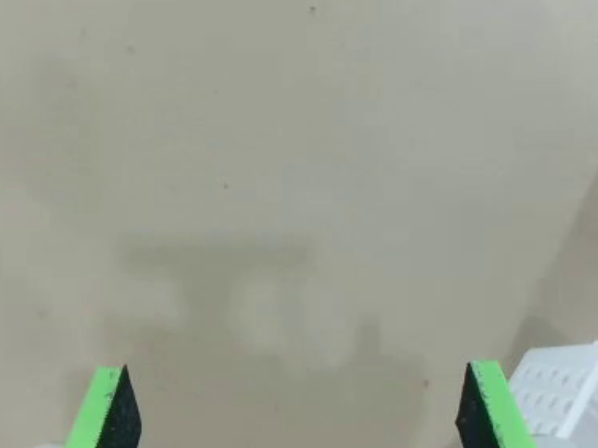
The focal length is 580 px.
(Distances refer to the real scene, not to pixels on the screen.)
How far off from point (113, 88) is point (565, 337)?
0.252 metres

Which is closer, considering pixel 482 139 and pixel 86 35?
pixel 86 35

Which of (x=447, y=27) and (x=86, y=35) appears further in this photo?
(x=447, y=27)

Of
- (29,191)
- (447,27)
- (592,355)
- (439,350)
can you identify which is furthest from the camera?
(447,27)

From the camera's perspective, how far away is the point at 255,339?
24.6 centimetres

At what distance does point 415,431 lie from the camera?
0.828 feet

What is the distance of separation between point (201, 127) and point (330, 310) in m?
0.099

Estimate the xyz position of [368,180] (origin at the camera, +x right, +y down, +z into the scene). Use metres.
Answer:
(0.032, -0.020, 0.263)

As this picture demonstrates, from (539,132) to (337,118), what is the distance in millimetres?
110

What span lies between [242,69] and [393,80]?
0.073 meters

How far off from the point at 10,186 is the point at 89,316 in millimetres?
68

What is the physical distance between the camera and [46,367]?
229 millimetres

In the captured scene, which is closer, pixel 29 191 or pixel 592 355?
pixel 592 355

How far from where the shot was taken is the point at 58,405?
22.7cm

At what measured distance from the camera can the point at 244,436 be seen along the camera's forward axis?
0.786 ft

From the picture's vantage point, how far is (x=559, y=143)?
0.284m

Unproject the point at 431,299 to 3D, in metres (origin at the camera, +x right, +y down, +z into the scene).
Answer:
(0.061, 0.035, 0.261)

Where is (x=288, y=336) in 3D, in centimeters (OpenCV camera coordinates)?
(-0.5, 4.9, 24.8)

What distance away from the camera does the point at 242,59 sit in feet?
0.851

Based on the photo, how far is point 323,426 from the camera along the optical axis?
0.807 ft

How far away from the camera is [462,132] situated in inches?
10.79

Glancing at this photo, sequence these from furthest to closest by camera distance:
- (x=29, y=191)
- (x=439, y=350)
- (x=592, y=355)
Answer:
(x=439, y=350) → (x=29, y=191) → (x=592, y=355)

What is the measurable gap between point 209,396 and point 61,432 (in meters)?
0.068
